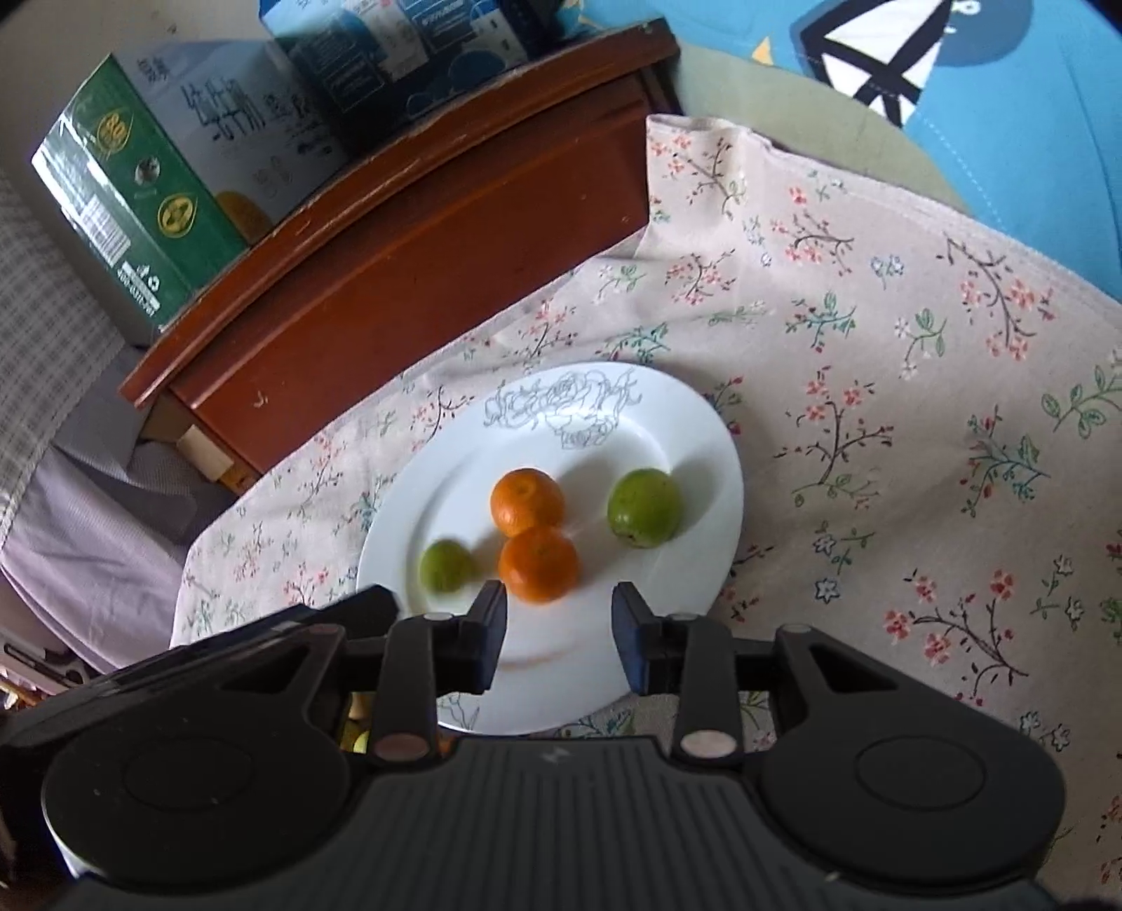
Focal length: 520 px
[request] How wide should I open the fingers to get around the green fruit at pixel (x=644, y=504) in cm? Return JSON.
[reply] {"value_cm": 3.0}
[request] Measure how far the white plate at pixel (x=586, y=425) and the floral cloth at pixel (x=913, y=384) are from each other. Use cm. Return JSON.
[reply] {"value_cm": 16.9}
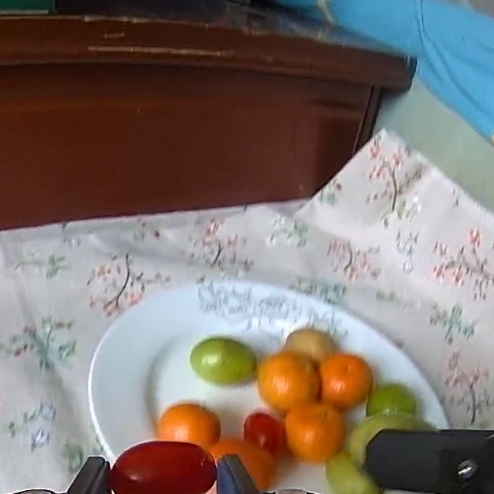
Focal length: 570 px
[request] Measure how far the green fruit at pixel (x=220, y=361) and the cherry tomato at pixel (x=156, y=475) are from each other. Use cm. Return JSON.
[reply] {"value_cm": 16.2}
